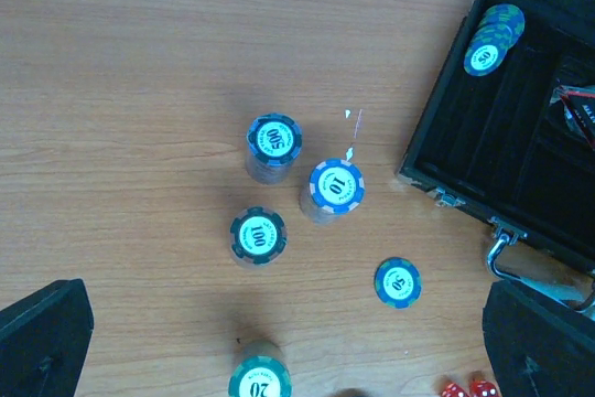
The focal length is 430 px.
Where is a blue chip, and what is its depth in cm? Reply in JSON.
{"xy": [397, 278], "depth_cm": 36.1}
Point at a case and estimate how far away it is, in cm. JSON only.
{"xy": [493, 151], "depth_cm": 39.2}
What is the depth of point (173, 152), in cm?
37.4
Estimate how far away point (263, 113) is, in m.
0.392
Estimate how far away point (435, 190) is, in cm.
36.0
